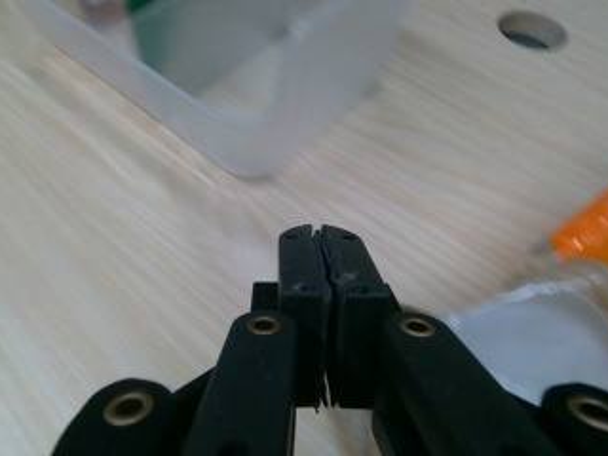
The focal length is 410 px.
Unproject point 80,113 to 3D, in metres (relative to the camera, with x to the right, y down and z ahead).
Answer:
(-0.137, -0.071, 0.243)

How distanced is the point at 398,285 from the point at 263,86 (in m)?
0.154

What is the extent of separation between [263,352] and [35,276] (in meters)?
0.173

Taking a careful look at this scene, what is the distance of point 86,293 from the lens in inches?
7.22

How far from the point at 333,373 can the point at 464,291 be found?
0.446 ft

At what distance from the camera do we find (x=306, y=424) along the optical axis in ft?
0.529

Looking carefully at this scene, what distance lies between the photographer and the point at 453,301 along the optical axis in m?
0.194

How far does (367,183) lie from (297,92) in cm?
6.9

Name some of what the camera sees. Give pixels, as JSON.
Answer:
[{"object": "clear plastic tub", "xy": [253, 114]}]

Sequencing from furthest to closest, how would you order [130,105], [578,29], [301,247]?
1. [578,29]
2. [130,105]
3. [301,247]

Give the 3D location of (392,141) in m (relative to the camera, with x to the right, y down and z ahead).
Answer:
(0.051, -0.051, 0.246)

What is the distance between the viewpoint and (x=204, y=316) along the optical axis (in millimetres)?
182

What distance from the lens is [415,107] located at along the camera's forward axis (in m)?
0.263

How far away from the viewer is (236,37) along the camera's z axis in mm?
255

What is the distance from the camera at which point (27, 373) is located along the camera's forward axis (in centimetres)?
16.3

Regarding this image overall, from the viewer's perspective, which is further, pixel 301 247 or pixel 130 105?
pixel 130 105

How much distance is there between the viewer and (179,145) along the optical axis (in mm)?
234

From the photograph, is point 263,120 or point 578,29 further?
point 578,29
